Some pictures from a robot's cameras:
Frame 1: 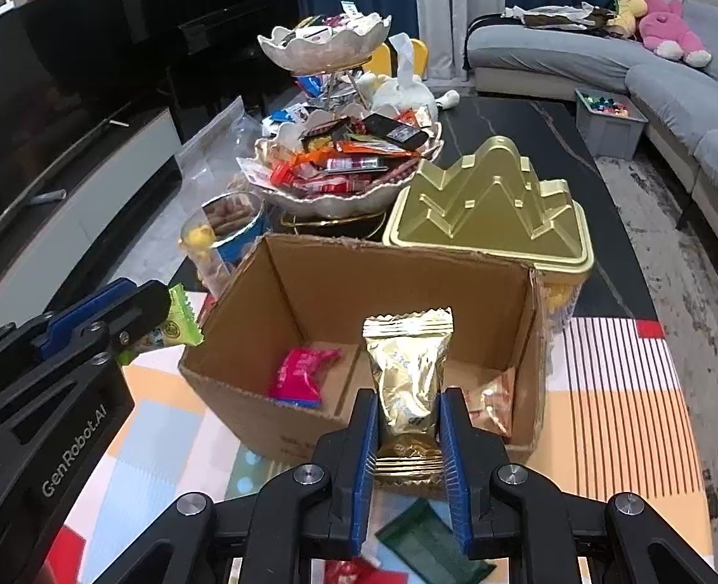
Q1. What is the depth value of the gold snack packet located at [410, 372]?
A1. ~4.6 in

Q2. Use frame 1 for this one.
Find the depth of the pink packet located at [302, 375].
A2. ~14.0 in

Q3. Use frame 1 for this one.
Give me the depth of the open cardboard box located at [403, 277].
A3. ~12.4 in

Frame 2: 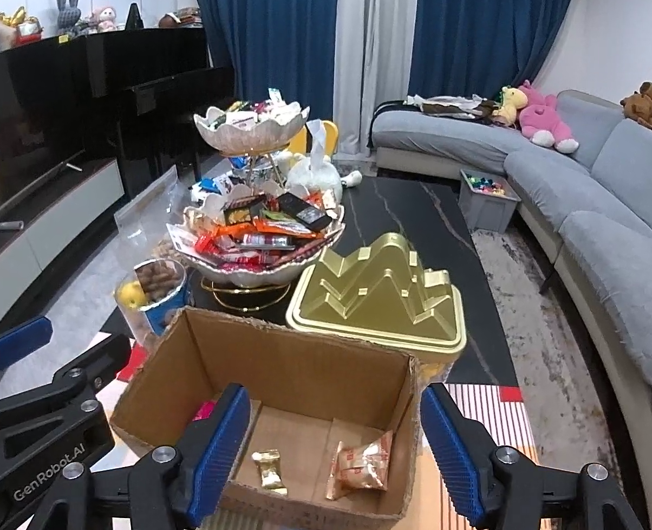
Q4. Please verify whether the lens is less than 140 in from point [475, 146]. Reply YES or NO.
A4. YES

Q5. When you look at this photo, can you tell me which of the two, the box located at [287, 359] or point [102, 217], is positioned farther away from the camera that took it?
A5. Point [102, 217]

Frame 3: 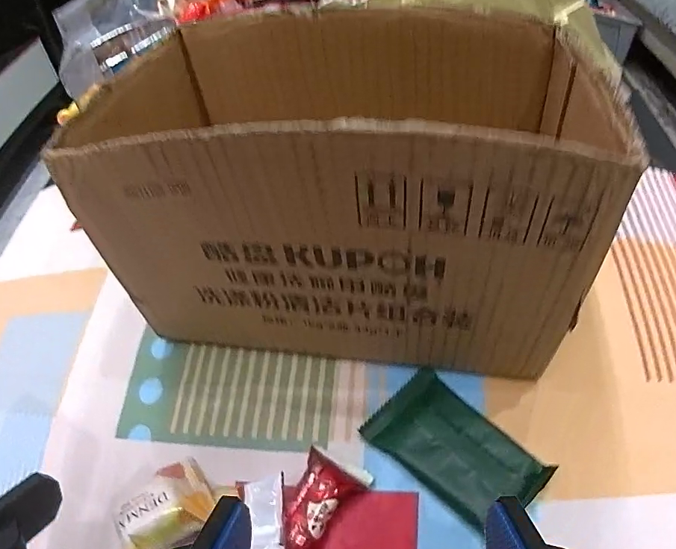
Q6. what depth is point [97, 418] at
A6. ~10.1 in

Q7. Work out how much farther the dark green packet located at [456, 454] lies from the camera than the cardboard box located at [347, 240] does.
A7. ~1.2 in

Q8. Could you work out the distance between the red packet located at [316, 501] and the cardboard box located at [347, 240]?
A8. ~4.7 in

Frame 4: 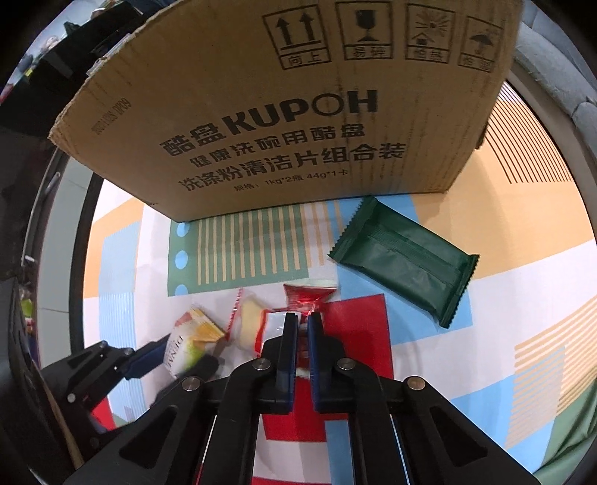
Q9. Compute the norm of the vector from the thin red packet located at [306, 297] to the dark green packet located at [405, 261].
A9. ~2.6 in

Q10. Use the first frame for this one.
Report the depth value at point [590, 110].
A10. ~48.4 in

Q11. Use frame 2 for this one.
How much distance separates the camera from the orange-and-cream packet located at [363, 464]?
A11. ~10.8 in

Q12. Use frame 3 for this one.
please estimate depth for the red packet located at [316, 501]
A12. ~7.6 in

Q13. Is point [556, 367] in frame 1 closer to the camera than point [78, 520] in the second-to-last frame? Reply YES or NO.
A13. NO

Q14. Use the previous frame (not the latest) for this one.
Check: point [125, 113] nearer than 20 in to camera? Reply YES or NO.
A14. YES

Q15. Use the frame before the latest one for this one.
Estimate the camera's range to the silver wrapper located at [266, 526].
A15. ~7.2 in

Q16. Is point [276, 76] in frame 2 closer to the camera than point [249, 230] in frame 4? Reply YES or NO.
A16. NO

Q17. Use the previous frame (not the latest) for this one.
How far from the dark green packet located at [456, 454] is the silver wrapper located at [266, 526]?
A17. ~3.9 in

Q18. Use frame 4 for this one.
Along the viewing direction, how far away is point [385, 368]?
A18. ~5.2 in

